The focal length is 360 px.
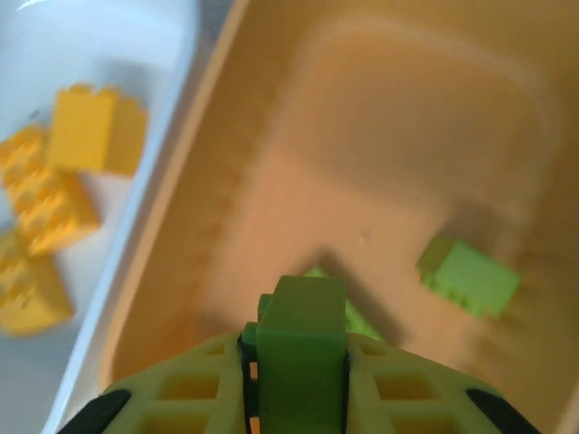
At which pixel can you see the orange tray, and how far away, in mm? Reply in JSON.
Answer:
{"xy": [407, 136], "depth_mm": 179}

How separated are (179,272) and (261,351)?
9.8 centimetres

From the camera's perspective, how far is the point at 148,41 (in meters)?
0.196

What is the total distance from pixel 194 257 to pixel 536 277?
0.153m

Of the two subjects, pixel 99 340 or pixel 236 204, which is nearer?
pixel 99 340

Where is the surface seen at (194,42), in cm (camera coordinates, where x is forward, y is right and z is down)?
(13.4, -3.7, -6.8)

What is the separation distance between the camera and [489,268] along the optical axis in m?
0.147

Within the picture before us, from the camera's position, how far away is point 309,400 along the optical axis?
0.075 m

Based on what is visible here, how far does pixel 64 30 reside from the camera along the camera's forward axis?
0.202 meters

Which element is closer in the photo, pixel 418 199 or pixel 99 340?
pixel 99 340

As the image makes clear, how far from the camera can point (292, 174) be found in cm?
18.7

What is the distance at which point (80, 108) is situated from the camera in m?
0.170

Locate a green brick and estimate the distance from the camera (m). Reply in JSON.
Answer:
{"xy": [300, 339], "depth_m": 0.072}

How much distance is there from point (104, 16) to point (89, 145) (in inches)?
3.30

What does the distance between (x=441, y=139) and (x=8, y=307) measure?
0.244 m

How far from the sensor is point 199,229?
0.164 meters

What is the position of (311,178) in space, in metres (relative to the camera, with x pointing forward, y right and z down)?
(0.186, 0.011, -0.022)

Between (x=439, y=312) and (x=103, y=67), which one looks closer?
(x=439, y=312)

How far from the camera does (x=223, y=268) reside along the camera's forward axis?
0.190 metres
